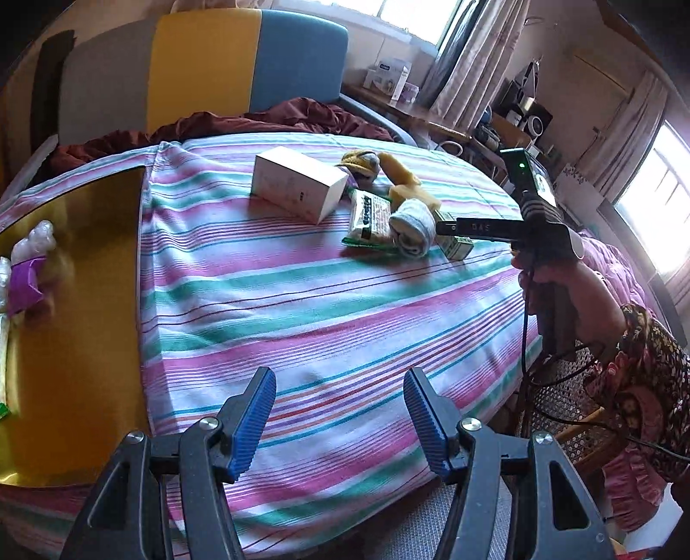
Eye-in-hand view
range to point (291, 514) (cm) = 12
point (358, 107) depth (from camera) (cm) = 80
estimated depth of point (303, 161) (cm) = 27
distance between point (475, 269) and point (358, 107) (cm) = 84
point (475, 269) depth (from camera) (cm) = 33
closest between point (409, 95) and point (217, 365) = point (217, 365)
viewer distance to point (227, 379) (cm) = 16
